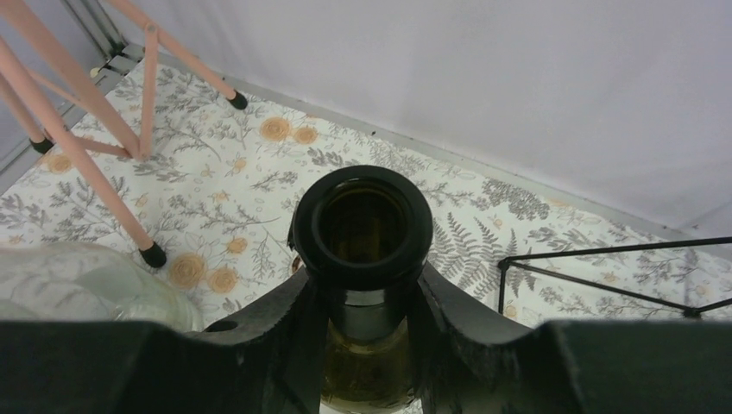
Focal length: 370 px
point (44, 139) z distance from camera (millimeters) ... 444
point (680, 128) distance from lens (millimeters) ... 328
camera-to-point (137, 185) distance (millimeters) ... 433
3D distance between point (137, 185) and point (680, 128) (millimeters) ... 559
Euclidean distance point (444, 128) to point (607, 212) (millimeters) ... 215
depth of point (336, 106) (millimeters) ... 492
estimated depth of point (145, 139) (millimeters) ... 413
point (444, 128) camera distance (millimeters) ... 453
